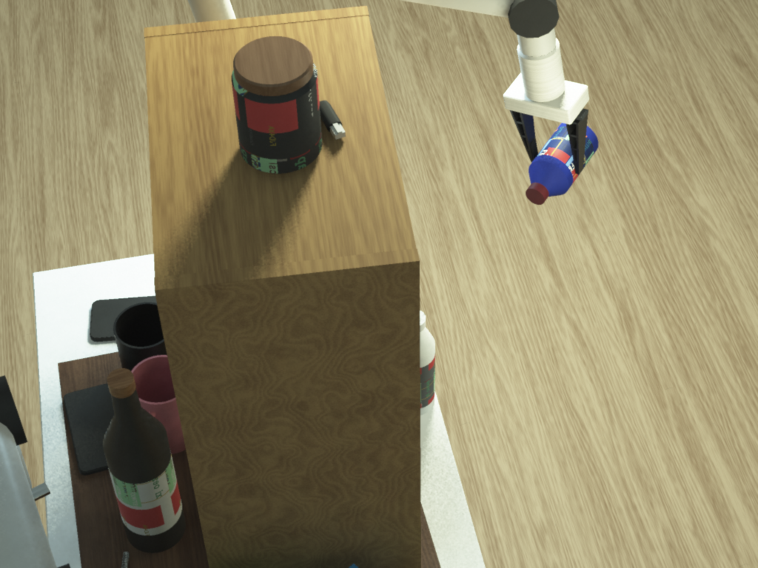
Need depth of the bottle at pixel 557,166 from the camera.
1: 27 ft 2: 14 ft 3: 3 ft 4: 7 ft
4: 7 ft

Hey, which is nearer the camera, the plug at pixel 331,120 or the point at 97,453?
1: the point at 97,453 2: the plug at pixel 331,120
2: the plug at pixel 331,120

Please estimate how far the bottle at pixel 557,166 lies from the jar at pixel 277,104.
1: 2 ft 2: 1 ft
1: 2 ft

